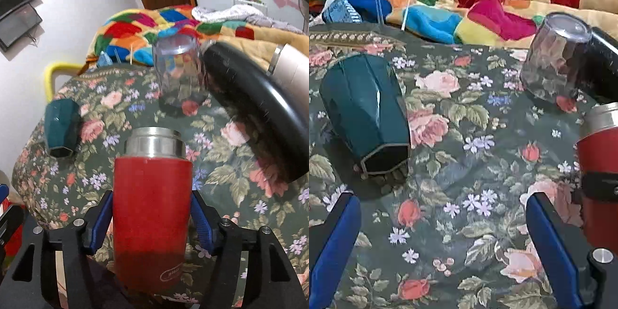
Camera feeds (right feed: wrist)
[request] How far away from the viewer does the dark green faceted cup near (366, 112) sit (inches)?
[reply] ~8.5 in
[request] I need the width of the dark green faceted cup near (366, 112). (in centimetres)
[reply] ~6.4 cm
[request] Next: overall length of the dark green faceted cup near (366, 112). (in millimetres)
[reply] ~105 mm
